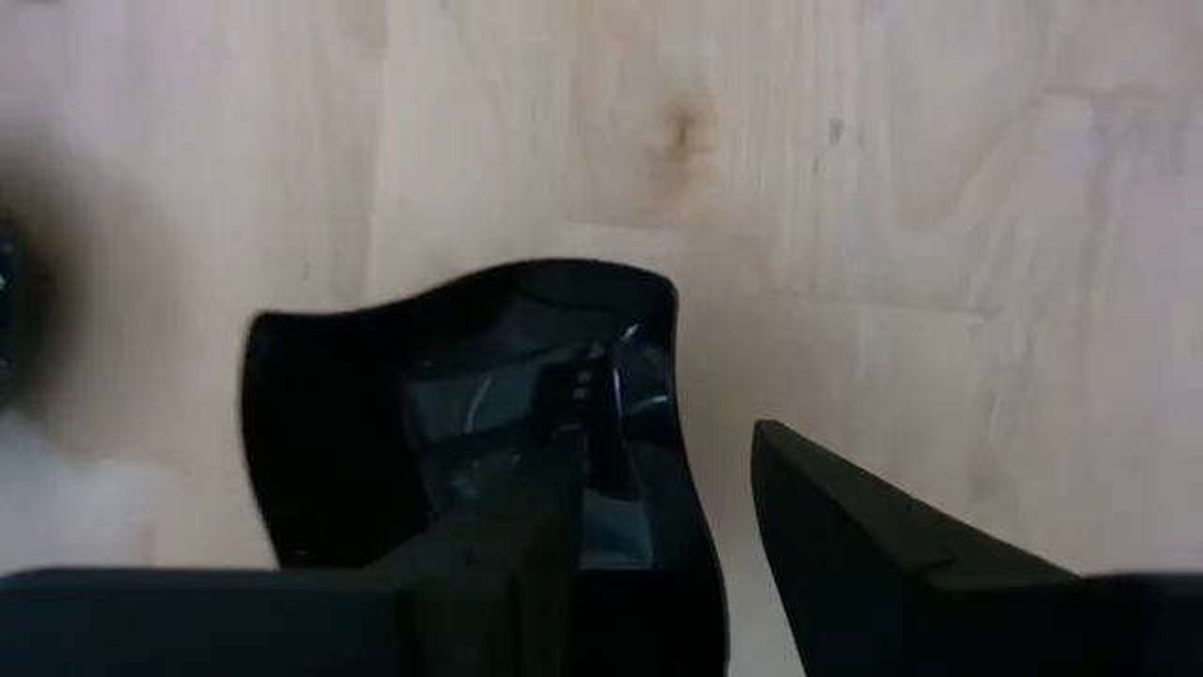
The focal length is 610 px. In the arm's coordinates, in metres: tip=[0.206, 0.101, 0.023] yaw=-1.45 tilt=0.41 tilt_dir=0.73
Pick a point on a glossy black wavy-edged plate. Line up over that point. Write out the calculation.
Glossy black wavy-edged plate: at (406, 393)
Spot straight below the gripper: (658, 444)
Error right in the image ≈ -0.045 m
Error up in the image ≈ 0.009 m
Image right, in the arm's axes = (cos(yaw), sin(yaw)) = (cos(-1.45), sin(-1.45)) = (0.121, -0.993)
Image up, in the arm's axes = (-sin(yaw), cos(yaw)) = (0.993, 0.121)
Move = error right × image right + error up × image up = -0.045 × (0.121, -0.993) + 0.009 × (0.993, 0.121) = (0.003, 0.046) m
New position = tip + move = (0.206, 0.101) + (0.003, 0.046) = (0.209, 0.147) m
Distance to move = √(0.003² + 0.046²) = 0.046 m
Lined up to begin with (within 0.02 m)? 0.046 ≥ 0.02, so no
